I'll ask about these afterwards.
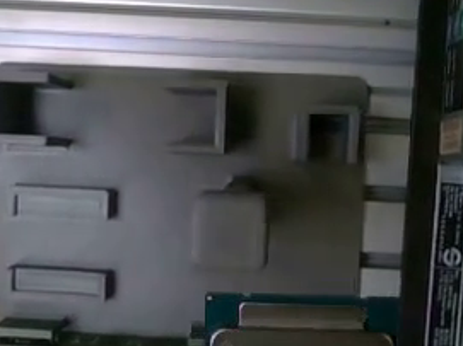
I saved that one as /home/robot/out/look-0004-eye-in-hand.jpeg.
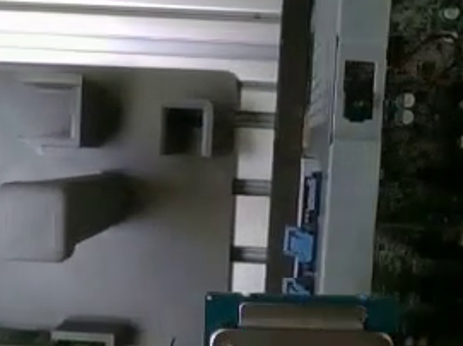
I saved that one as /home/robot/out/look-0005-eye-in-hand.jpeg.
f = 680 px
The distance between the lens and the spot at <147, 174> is 391 mm.
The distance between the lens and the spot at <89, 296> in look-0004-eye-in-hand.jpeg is 389 mm.
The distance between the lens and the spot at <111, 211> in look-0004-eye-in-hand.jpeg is 390 mm.
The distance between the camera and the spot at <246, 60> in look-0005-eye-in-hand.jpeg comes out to 392 mm.
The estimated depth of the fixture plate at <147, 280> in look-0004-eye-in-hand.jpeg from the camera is 392 mm.
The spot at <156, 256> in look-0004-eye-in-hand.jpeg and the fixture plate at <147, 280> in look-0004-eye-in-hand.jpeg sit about 15 mm from each other.
